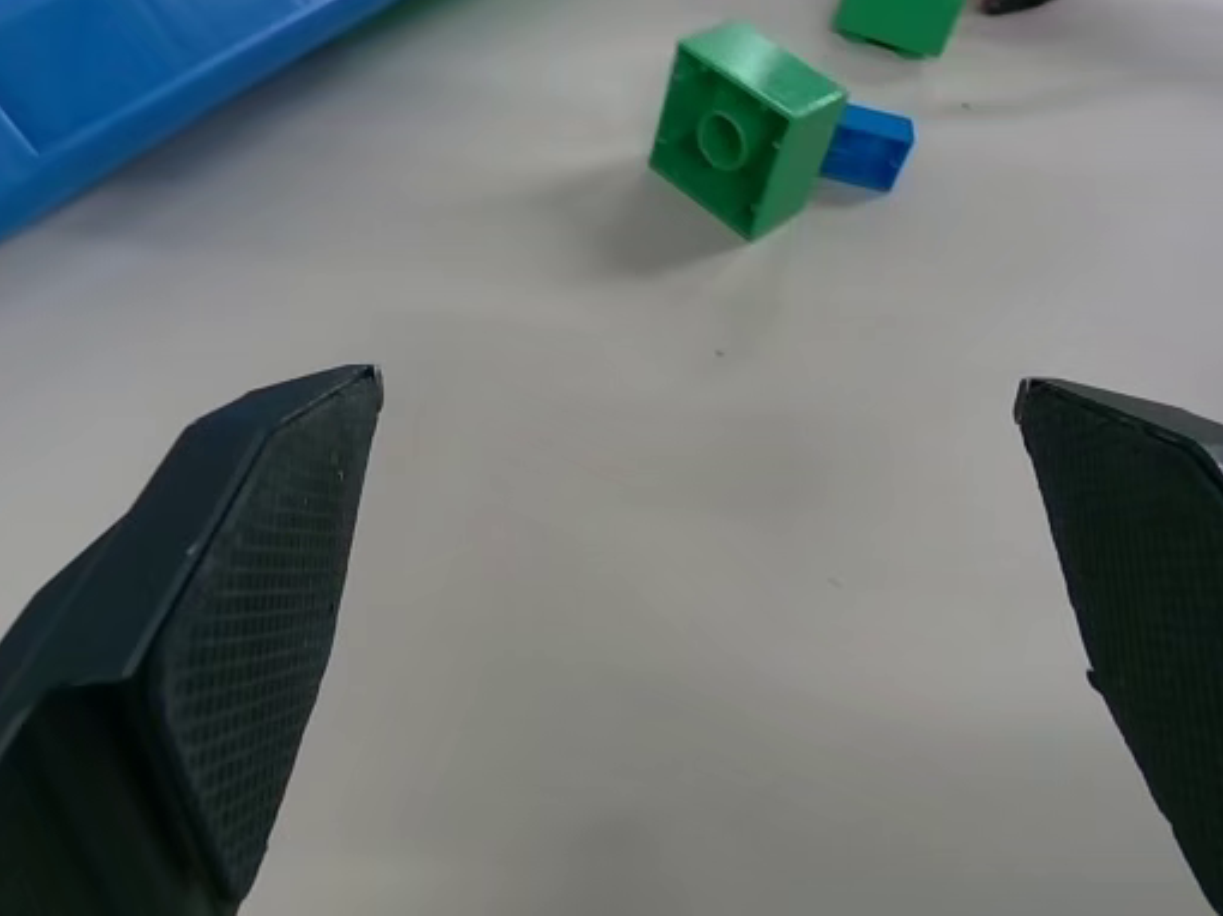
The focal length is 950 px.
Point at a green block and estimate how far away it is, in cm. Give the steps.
Pixel: (749, 113)
Opposite edges: (670, 80), (816, 176)
Span in the image = √((816 - 670)² + (176 - 80)²) = 175 px
True span ≈ 3.8 cm
Distance from the camera = focal length × true span / span in the image = 950 × 3.8 / 175 = 20.6 cm
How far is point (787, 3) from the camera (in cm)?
28.2
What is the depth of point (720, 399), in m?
0.18
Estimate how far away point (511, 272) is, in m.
0.19
